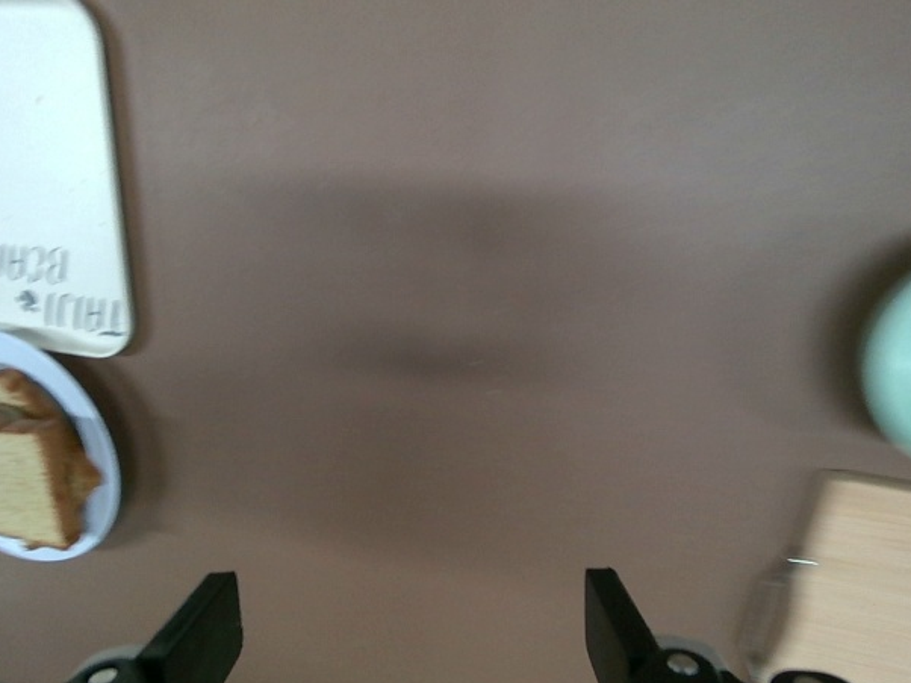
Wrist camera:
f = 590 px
Getting the fingertips onto the plate located at <898, 349> requires moving 10.7 in to the right, 1.9 in up and 7.1 in forward.
